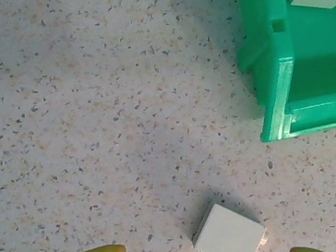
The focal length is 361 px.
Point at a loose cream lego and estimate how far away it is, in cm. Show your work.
Pixel: (230, 236)
Edges: (199, 223), (257, 250)
Apparent size = √((257 - 199)² + (250 - 223)²) = 64 px
Actual size ≈ 4.1 cm
Distance from the camera = focal length · actual size / apparent size = 361 · 4.1 / 64 = 23.1 cm
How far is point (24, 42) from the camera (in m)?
0.236
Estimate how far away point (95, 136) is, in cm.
23.8
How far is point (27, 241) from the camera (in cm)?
22.9
